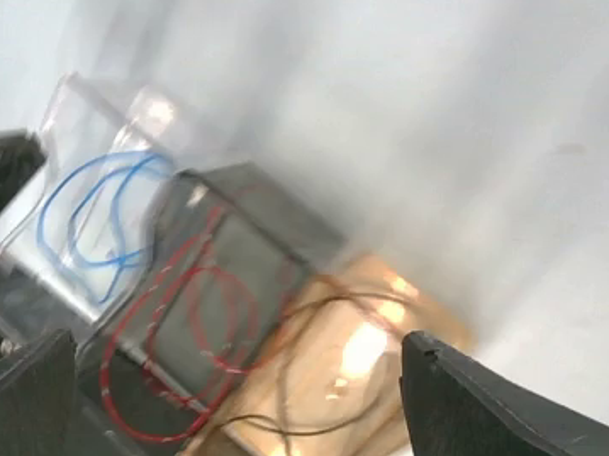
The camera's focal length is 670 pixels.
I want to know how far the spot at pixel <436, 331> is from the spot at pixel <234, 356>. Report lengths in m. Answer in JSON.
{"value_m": 0.123}

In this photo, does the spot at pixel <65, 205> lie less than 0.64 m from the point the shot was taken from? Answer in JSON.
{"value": true}

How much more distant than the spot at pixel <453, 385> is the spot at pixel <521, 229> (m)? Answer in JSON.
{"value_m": 0.207}

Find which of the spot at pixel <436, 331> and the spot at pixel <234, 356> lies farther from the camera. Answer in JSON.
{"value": "spot at pixel <234, 356>"}

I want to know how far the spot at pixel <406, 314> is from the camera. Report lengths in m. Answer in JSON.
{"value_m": 0.348}

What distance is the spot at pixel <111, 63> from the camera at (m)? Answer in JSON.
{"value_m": 0.387}

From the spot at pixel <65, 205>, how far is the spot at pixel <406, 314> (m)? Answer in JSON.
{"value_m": 0.227}

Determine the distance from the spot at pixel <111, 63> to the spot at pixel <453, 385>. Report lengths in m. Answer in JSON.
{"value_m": 0.331}

